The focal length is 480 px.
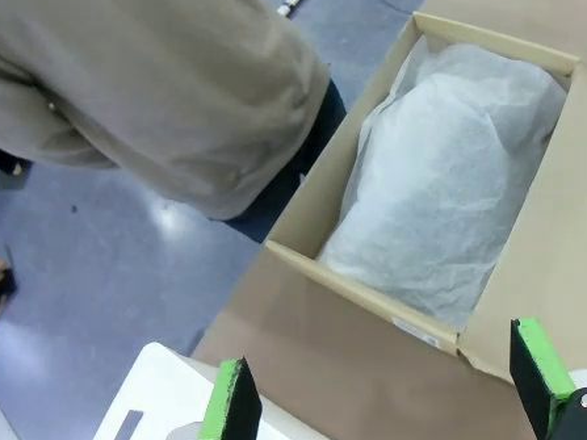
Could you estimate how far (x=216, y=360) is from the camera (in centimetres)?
58.5

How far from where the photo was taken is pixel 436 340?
0.402 m

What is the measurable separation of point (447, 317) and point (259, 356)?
0.794 feet

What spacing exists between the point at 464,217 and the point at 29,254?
2.386m

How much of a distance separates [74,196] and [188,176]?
190.1cm

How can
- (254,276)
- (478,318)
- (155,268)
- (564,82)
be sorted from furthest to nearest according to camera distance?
(155,268) → (254,276) → (564,82) → (478,318)

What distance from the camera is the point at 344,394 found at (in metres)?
0.514

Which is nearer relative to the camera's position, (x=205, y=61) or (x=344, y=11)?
(x=205, y=61)

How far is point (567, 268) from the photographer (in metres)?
0.401

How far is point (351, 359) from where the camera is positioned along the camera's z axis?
52.7 centimetres

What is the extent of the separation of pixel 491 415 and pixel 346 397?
0.163 meters

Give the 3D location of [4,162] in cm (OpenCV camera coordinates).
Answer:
(-171.1, -31.4, 244.9)

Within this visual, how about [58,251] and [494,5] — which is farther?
[58,251]

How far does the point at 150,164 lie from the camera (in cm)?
60.6

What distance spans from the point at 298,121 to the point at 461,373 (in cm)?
42.0

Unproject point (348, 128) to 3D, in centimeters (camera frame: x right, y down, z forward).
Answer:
(6.1, -10.2, 52.3)

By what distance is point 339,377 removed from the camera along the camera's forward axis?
524mm

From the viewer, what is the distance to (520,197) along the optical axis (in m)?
0.458

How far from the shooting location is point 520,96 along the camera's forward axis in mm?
465

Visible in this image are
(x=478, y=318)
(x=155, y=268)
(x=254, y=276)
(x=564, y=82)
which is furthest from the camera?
(x=155, y=268)

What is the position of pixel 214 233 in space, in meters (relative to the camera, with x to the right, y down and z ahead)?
(-0.305, 0.052, 1.832)

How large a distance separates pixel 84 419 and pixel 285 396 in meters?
1.627

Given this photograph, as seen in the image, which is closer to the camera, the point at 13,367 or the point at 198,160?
the point at 198,160
